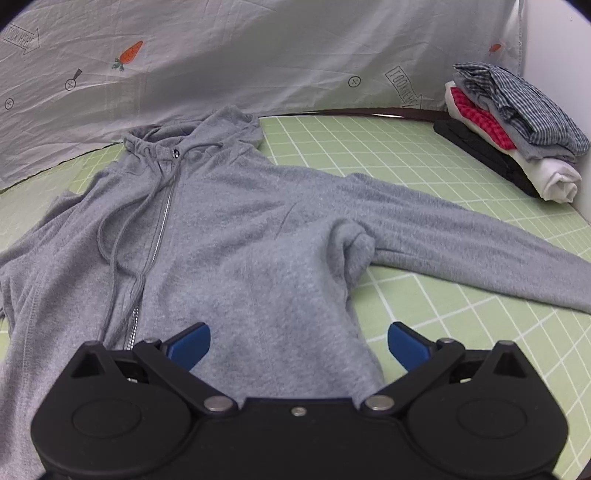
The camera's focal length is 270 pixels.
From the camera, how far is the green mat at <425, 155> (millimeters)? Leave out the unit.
418

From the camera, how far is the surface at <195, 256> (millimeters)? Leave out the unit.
209

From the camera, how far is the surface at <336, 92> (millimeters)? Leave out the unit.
482

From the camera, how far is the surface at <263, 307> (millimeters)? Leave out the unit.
170

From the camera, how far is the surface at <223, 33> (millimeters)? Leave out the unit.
356

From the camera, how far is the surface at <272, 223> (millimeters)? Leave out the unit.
238

